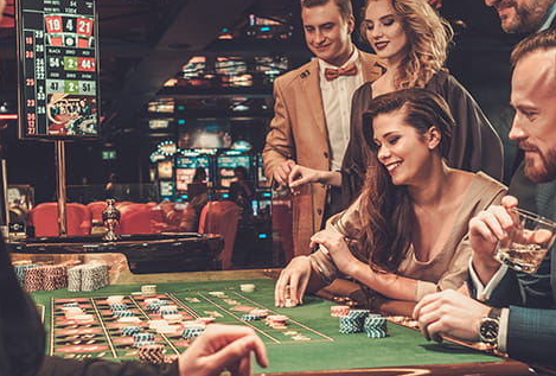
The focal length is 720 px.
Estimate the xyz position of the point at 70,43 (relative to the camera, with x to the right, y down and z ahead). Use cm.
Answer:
(-149, -104, 511)

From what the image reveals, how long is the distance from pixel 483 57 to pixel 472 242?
2648 millimetres

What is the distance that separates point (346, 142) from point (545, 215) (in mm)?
1955

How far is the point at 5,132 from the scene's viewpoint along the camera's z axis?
17.9 metres

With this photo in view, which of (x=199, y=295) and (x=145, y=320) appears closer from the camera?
(x=145, y=320)

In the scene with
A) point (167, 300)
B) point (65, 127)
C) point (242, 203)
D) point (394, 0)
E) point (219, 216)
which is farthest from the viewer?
point (242, 203)

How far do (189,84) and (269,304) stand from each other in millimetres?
11095

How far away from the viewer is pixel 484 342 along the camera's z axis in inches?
67.8

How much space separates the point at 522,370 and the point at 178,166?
1754cm

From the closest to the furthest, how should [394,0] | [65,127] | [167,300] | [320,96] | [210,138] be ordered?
[167,300]
[394,0]
[320,96]
[65,127]
[210,138]

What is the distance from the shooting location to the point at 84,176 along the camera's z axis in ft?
69.8

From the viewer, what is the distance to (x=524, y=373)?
1601 millimetres

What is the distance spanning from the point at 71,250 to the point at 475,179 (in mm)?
2191

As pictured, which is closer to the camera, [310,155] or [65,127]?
[310,155]

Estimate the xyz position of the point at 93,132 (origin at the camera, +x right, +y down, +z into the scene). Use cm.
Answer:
(-136, -41, 520)

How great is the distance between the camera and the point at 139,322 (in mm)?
2206

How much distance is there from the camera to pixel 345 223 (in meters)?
3.22

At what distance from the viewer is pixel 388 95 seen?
3021mm

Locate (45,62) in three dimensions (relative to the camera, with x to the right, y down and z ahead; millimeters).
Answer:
(-1646, -890, 5019)

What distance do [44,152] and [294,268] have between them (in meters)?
18.5

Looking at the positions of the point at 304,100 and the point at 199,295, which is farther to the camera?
the point at 304,100

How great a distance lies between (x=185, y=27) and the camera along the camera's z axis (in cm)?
801

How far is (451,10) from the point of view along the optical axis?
5964 millimetres
